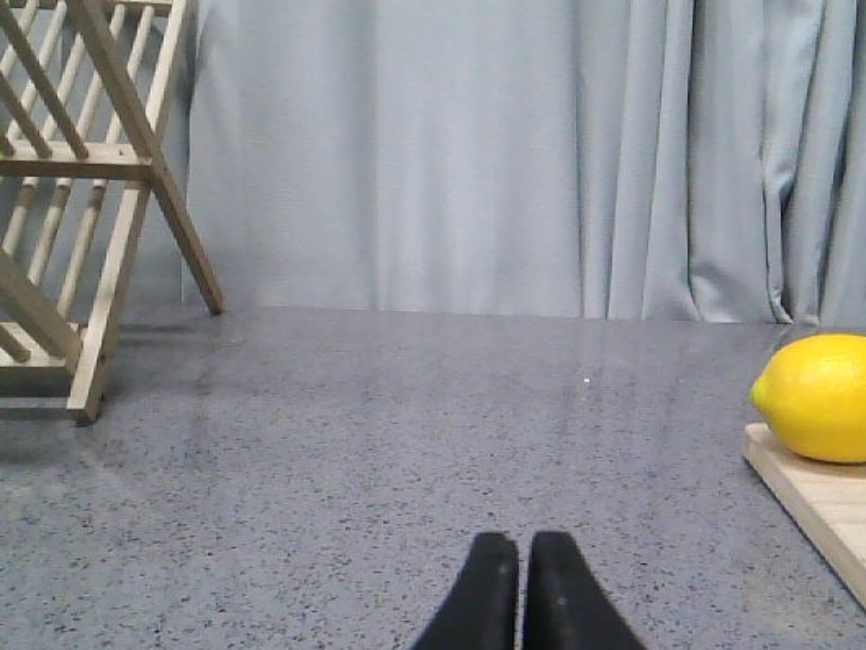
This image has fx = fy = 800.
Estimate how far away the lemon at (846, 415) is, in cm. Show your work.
Real size: about 6.3 cm
Edges: (846, 334), (846, 462)
Size in pixels = 462 - 334 = 128 px
Distance = focal length * real size / size in pixels = 800 * 6.3 / 128 = 39.4 cm
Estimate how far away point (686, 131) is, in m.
0.73
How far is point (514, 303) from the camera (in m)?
0.78
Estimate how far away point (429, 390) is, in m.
0.56
